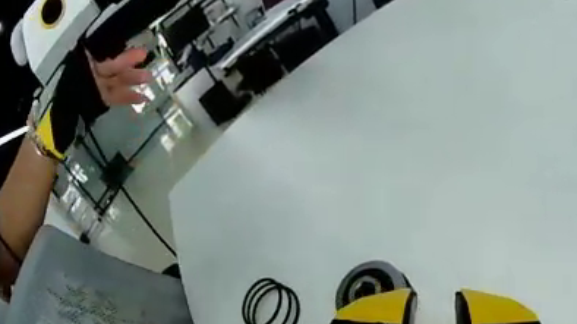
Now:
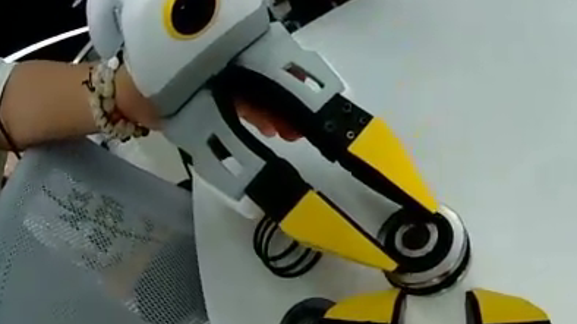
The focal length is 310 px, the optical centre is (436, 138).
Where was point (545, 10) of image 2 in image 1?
[466, 52]
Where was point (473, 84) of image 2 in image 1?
[404, 143]
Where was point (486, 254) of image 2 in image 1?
[429, 295]
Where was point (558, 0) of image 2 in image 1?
[478, 38]
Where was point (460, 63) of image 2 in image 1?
[391, 124]
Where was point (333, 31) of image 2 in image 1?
[279, 106]
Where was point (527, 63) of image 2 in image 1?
[450, 113]
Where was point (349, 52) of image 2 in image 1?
[295, 127]
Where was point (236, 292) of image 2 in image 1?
out of view
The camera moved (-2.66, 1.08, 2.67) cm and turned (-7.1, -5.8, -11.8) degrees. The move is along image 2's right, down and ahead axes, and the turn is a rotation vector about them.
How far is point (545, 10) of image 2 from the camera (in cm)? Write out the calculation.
Match in image 1: (466, 52)
Lens distortion: too large to triangulate
Depth ≈ 30.7 cm
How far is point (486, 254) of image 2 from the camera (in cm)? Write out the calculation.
Match in image 1: (429, 295)
Lens distortion: too large to triangulate
Depth ≈ 13.5 cm
